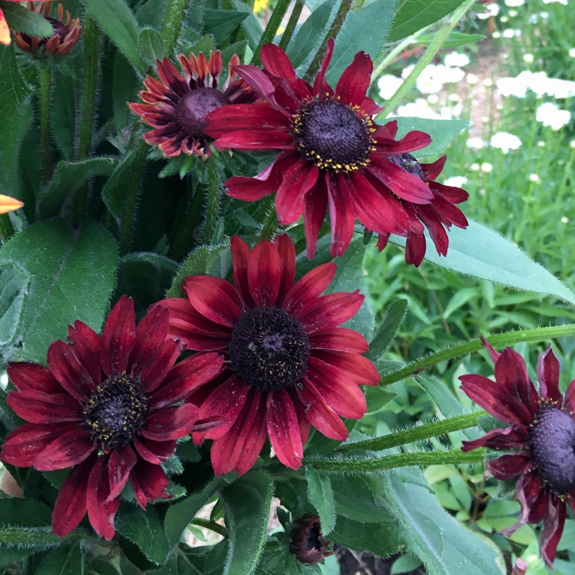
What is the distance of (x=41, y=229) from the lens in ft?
1.11

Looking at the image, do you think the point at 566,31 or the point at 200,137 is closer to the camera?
the point at 200,137

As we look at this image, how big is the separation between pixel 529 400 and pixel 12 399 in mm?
230

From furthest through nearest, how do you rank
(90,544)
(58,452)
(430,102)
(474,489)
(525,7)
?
(525,7) → (430,102) → (474,489) → (90,544) → (58,452)

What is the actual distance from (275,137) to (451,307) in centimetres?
85

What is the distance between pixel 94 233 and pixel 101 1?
121 mm

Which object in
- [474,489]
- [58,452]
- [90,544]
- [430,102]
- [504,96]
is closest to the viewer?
[58,452]

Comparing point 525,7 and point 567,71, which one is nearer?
point 567,71

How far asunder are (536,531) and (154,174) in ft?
3.01

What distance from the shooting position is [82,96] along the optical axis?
345 mm

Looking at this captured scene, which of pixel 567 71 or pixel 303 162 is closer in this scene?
pixel 303 162

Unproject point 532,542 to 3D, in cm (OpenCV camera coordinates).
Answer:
(34, 35, 86)

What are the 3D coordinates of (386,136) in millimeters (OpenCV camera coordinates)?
(49, -74, 305)

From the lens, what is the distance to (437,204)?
33cm

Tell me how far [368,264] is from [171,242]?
2.94ft

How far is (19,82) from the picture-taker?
0.31 m

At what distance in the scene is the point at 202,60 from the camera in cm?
31

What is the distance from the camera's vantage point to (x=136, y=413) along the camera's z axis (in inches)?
11.0

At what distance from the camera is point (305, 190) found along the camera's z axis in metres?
0.28

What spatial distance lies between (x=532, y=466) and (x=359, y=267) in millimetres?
167

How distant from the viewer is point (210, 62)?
315mm

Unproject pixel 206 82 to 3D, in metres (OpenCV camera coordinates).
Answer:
(-0.04, -0.11, 0.32)

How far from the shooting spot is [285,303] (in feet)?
1.07
